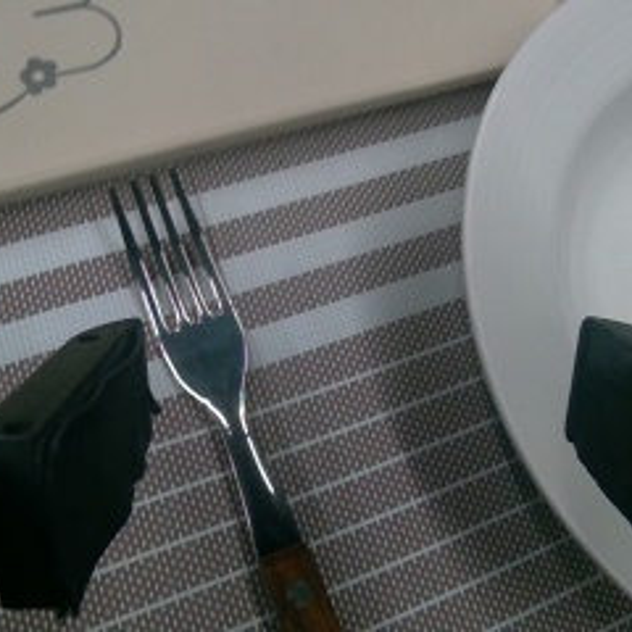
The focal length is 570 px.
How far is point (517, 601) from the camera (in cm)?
15.9
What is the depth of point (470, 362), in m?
0.173
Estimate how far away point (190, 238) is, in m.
0.170
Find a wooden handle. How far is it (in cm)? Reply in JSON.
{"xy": [290, 572], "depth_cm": 14.6}
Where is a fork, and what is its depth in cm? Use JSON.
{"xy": [185, 296], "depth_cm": 16.6}
